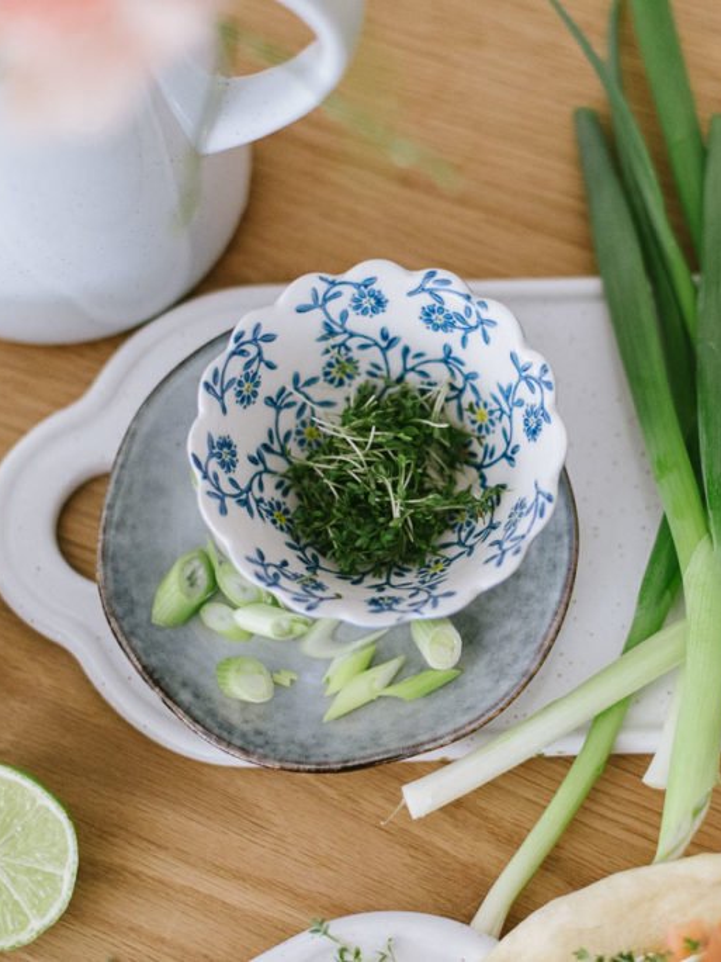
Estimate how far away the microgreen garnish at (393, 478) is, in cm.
74.8
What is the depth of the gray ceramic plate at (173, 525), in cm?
75.2
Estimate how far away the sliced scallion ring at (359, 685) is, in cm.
74.8
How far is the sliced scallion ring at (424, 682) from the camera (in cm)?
74.9
